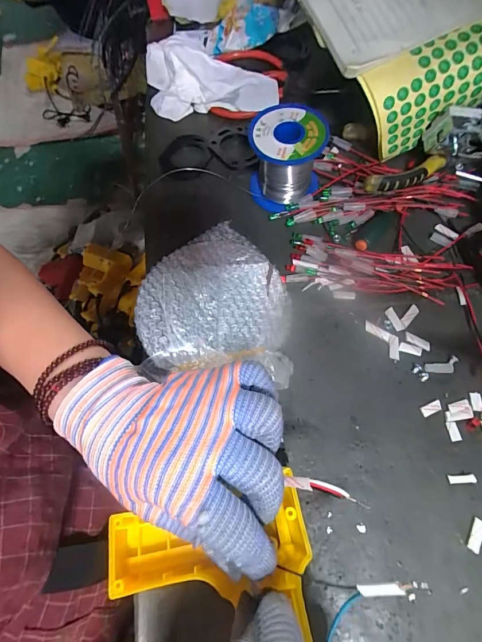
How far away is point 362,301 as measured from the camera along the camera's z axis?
11.35 inches

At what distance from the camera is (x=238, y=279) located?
28.2cm

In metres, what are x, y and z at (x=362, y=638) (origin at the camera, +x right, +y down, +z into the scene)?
(0.074, 0.193, 0.208)

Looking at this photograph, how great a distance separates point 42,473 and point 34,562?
52 mm

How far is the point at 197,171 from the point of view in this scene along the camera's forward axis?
1.152ft

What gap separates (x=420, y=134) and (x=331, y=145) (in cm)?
8.2

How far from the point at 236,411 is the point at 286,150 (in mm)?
216

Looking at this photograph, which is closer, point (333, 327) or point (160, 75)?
point (333, 327)

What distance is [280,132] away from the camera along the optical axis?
289mm

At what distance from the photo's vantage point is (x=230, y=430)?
0.570 feet

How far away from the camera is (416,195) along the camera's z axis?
312 millimetres

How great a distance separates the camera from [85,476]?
11.51 inches

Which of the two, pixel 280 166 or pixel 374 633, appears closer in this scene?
pixel 374 633

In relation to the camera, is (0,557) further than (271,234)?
No

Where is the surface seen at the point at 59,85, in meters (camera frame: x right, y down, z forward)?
(-0.929, -1.205, 1.751)

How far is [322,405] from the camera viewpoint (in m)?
0.259

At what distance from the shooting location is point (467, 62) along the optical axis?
281 mm

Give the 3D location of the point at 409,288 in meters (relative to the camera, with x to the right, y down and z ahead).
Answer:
(0.143, -0.028, 0.290)

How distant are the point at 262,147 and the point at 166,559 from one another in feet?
1.010

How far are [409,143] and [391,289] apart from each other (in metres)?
0.153

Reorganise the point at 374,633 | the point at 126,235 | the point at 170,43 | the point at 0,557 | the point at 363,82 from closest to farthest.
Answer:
1. the point at 0,557
2. the point at 374,633
3. the point at 363,82
4. the point at 170,43
5. the point at 126,235

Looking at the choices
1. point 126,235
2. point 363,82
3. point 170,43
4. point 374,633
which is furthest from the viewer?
point 126,235

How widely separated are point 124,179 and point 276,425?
148.0cm
